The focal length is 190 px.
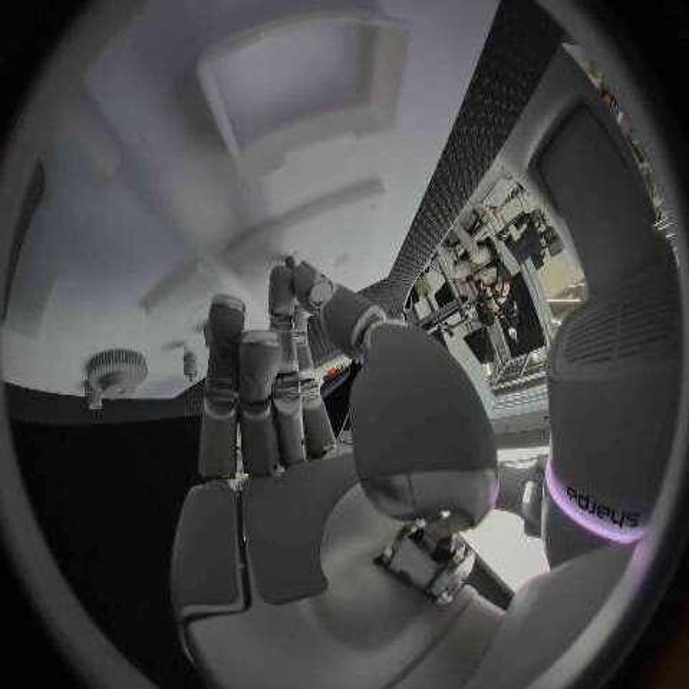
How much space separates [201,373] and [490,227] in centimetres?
249.3

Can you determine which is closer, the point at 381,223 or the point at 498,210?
the point at 381,223

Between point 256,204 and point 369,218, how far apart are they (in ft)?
0.301

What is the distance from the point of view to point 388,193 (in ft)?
0.416

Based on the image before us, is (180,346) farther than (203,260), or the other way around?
(180,346)

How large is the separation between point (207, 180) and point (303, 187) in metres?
0.052

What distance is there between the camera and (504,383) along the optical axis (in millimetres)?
2426

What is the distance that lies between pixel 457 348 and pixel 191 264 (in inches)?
134.79

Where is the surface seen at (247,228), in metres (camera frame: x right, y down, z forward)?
(-0.056, -0.056, 0.101)

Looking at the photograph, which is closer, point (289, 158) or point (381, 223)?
point (289, 158)

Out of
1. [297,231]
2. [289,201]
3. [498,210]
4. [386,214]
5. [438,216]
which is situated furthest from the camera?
[498,210]

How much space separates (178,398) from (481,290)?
9.696 ft

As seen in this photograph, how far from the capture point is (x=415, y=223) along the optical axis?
191 mm

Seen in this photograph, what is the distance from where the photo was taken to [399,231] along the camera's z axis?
0.604ft

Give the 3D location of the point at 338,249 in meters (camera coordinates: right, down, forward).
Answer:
(-0.002, -0.066, 0.160)

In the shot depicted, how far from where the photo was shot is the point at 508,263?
5.183 feet

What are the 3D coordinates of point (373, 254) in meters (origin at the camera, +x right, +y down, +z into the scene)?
(0.037, -0.079, 0.201)

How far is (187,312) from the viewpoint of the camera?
0.126m

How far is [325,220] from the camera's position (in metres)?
0.124

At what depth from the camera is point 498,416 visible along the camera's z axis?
8.276 feet

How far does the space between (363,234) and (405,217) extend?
0.154 ft

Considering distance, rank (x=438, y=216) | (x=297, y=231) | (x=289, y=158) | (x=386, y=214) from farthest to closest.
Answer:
1. (x=438, y=216)
2. (x=386, y=214)
3. (x=297, y=231)
4. (x=289, y=158)

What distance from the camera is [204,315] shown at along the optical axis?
0.142m
